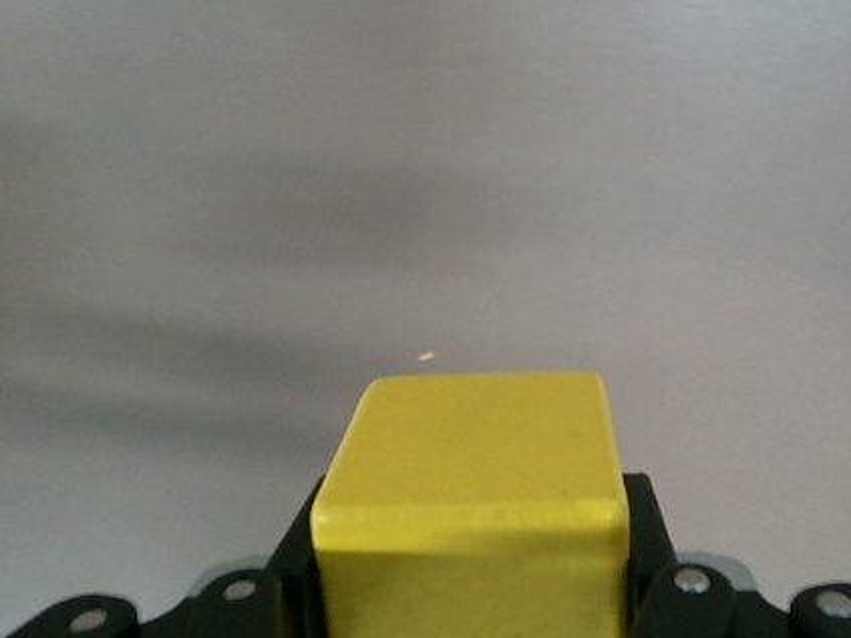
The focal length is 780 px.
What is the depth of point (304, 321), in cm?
43.0
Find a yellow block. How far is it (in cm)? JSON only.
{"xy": [471, 514], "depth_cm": 11.7}
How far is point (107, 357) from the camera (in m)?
0.44
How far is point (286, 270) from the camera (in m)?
0.42
